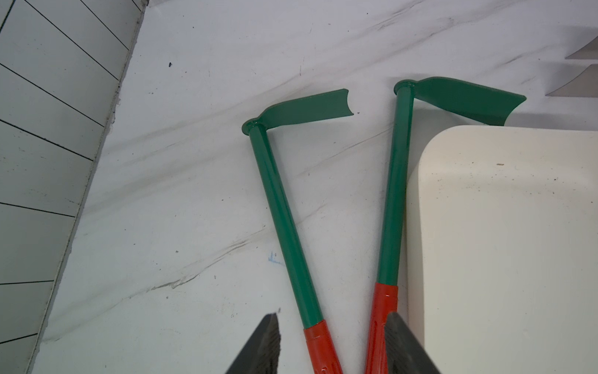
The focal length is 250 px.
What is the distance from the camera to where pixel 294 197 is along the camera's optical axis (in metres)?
0.30

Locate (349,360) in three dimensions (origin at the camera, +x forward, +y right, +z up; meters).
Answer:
(0.252, 0.052, -0.165)

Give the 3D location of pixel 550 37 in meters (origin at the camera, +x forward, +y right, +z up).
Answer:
(0.321, 0.361, 0.202)

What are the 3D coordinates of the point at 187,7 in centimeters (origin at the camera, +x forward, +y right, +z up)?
(40.1, -17.2, 26.3)

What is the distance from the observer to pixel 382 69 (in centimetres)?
33.5

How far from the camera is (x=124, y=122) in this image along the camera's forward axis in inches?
14.05

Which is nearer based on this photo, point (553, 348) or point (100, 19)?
point (553, 348)

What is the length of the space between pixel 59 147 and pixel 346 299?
0.40 meters

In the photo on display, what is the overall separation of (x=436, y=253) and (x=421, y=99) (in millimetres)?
182

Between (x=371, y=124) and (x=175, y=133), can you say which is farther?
(x=175, y=133)

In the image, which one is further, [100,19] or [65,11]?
[100,19]

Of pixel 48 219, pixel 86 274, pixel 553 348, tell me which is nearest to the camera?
pixel 553 348

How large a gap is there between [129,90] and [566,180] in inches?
22.62

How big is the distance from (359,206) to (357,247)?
4.5 cm

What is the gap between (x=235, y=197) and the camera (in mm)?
310

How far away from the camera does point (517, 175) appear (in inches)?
10.80

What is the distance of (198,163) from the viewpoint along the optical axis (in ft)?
1.07

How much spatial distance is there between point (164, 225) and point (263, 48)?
0.26 meters

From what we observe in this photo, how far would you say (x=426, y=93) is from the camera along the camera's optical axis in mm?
296

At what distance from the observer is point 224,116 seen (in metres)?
0.34

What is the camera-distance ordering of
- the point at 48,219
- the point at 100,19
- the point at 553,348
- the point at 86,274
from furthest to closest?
1. the point at 100,19
2. the point at 48,219
3. the point at 86,274
4. the point at 553,348

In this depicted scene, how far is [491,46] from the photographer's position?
32.7cm

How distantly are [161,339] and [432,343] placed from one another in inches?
11.10
